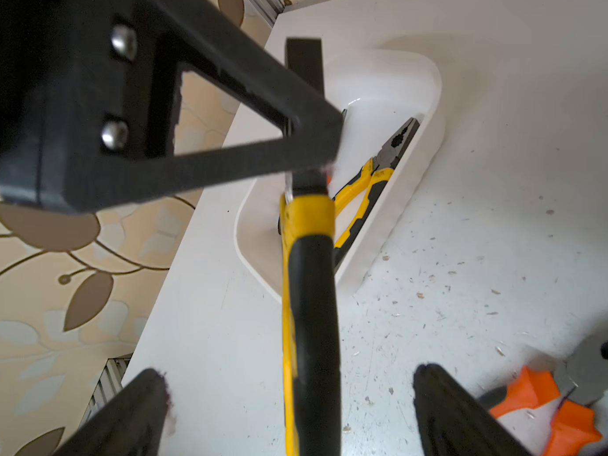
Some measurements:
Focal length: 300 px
[INFO] the pliers at (x=602, y=362) side relative to gripper (left/right): Right
[INFO] gripper advance to level with the pliers at (x=602, y=362): 6.0 cm
